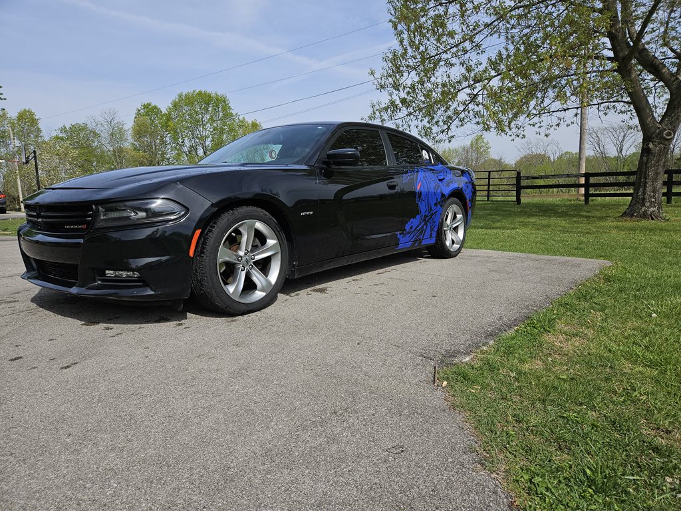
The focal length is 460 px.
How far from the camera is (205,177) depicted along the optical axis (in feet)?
10.3

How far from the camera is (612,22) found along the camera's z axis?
10219 millimetres

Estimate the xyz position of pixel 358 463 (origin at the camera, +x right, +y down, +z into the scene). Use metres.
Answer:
(0.06, 0.72, 1.58)

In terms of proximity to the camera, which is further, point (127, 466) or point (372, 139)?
point (372, 139)

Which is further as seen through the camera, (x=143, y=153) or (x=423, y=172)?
(x=143, y=153)

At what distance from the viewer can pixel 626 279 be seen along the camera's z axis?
4234 mm

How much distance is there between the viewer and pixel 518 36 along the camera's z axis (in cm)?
1049

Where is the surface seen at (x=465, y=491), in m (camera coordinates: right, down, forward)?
(0.40, 0.74, 1.44)

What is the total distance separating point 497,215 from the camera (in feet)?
43.5

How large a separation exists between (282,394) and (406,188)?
3.13m

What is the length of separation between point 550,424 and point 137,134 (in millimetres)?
53278

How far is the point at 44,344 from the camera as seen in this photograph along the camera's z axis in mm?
2748

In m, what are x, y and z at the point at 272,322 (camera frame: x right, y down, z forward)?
(-0.47, 0.46, 3.15)

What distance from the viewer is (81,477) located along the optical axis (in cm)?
151

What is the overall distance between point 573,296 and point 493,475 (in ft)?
8.66

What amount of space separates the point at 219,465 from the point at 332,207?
2.59 metres

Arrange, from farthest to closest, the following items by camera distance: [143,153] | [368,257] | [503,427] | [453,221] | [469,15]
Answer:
1. [143,153]
2. [469,15]
3. [453,221]
4. [368,257]
5. [503,427]

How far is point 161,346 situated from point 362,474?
64.7 inches

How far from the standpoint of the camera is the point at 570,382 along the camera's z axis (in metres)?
2.16

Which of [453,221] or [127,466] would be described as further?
[453,221]

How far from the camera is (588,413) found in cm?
187

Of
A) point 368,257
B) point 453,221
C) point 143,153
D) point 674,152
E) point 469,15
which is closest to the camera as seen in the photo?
point 368,257

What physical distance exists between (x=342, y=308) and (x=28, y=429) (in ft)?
6.92
